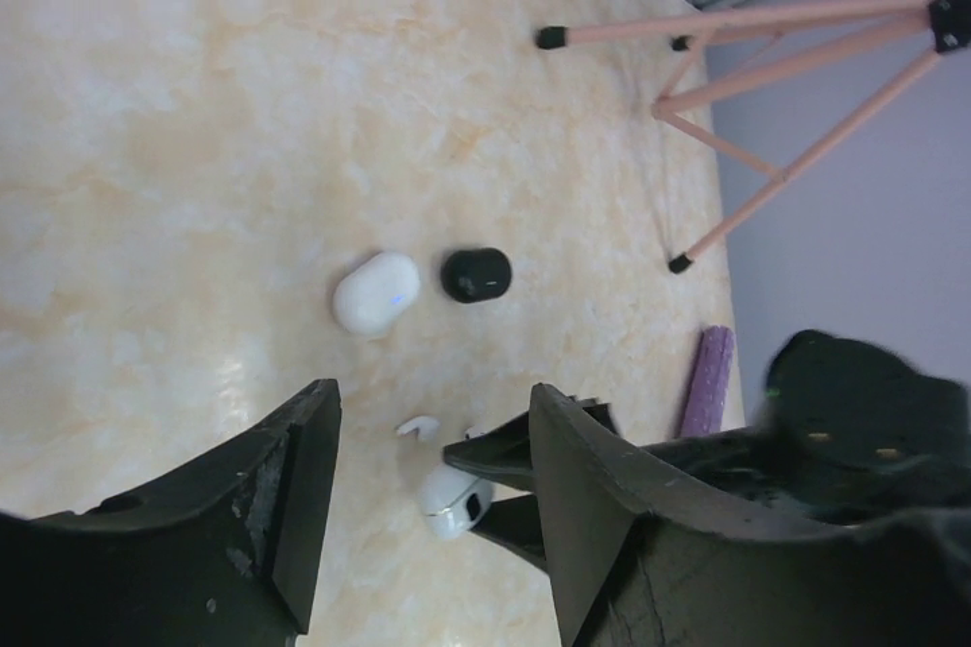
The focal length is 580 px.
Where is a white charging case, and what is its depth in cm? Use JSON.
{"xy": [379, 290], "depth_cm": 36.1}
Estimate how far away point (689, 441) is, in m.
0.303
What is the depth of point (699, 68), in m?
0.813
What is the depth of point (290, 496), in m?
0.101
